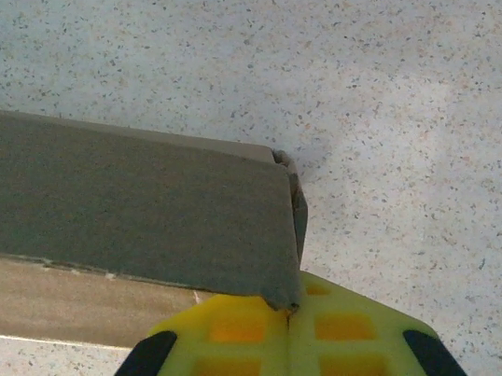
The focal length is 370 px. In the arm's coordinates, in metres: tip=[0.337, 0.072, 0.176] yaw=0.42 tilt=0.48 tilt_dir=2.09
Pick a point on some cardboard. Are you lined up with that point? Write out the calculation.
Cardboard: at (112, 222)
Where the gripper would land: (299, 209)
Gap right in the picture ≈ -0.041 m
Gap up in the picture ≈ 0.019 m, ignoring height (the point only appears below the landing spot because of the viewpoint)
Picture right, in the arm's axes = (cos(yaw), sin(yaw)) = (cos(0.42), sin(0.42)) = (0.913, 0.408)
Picture up, in the arm's axes = (-sin(yaw), cos(yaw)) = (-0.408, 0.913)
Move = gap right * picture right + gap up * picture up = -0.041 * (0.913, 0.408) + 0.019 * (-0.408, 0.913) = (-0.045, 0.001) m
New position = tip + move = (0.337, 0.072) + (-0.045, 0.001) = (0.292, 0.073) m
Distance to move = sqrt((-0.045)^2 + 0.001^2) = 0.045 m
Lined up (within 0.02 m)? 0.045 >= 0.02, so no
